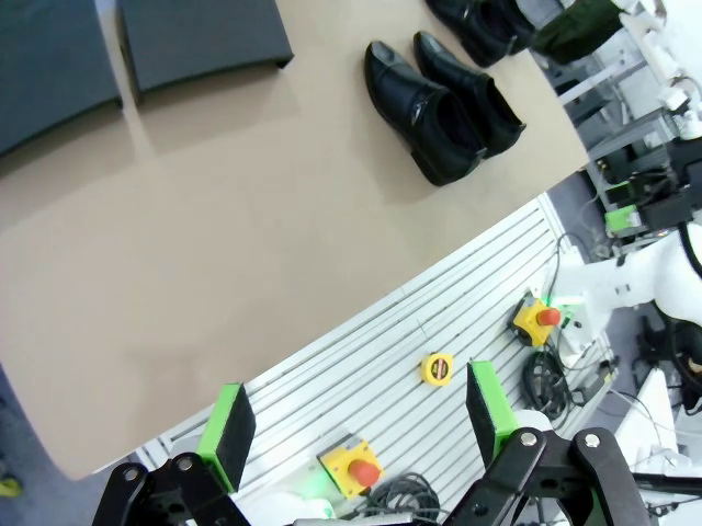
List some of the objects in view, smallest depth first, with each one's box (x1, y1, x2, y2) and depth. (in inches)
black box: [120, 0, 293, 99]; 16.0 in
black leather shoe: [364, 41, 486, 186]; 21.9 in
black leather shoe: [414, 32, 525, 158]; 23.9 in
black leather shoe: [427, 0, 517, 68]; 26.2 in
round yellow device: [421, 353, 453, 387]; 28.0 in
black leather shoe: [491, 0, 536, 55]; 28.3 in

